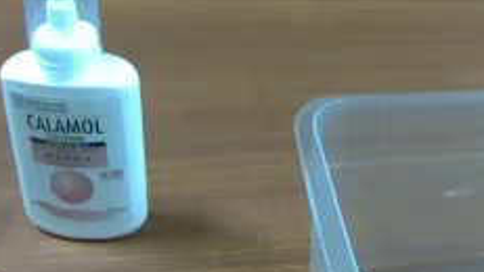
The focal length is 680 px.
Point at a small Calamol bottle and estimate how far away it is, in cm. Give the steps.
Pixel: (70, 84)
Opposite edges: (6, 112), (138, 90)
Size in pixels = sqrt((138 - 6)^2 + (112 - 90)^2) = 134 px
True size: about 6.1 cm
Distance from the camera = focal length * true size / size in pixels = 680 * 6.1 / 134 = 31.0 cm
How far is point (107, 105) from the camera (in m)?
0.30
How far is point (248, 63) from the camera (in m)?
0.52
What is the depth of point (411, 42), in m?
0.58
